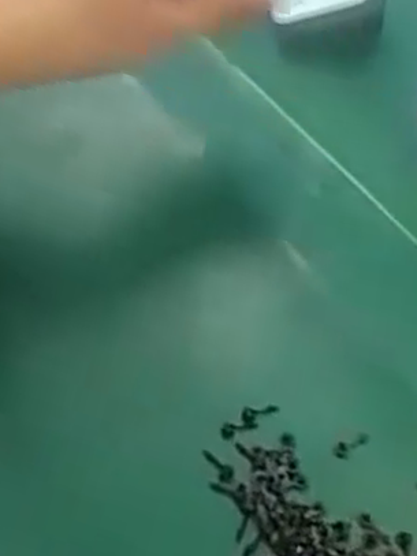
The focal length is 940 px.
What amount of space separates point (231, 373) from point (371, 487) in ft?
0.266

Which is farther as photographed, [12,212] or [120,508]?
[12,212]

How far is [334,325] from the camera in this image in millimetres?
460

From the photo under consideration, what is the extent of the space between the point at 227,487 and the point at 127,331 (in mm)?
88

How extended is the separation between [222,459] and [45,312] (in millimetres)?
112

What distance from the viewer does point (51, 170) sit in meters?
0.495

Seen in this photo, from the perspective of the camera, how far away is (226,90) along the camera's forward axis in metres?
0.506

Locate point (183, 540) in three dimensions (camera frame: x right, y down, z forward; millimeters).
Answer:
(-11, 115, 428)

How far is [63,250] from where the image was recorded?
1.573ft

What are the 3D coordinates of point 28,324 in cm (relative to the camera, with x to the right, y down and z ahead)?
(-8.8, 2.2, 46.3)

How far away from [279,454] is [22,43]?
0.702 ft

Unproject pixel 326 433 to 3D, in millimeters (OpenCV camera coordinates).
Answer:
(54, 70, 438)

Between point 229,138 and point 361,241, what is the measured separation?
8.9 cm

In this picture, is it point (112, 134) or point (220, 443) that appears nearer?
point (220, 443)

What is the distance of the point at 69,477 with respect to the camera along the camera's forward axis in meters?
0.443

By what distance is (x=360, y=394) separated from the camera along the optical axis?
44.6cm

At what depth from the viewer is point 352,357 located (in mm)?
453

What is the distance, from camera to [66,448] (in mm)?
445

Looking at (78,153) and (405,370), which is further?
(78,153)

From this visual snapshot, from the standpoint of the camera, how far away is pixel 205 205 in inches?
19.29

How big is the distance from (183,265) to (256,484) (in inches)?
4.47
